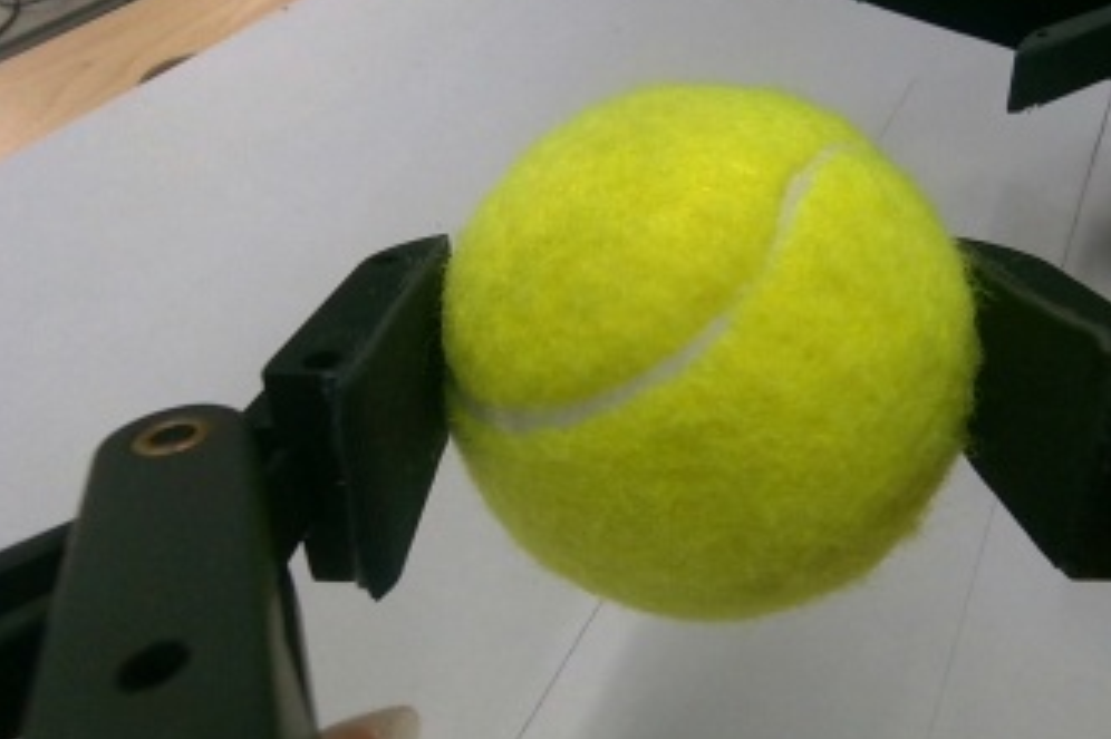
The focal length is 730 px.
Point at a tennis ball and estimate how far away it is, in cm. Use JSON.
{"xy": [711, 342], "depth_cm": 5.9}
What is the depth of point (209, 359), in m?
0.241
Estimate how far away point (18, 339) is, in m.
0.239
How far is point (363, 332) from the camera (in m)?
0.079
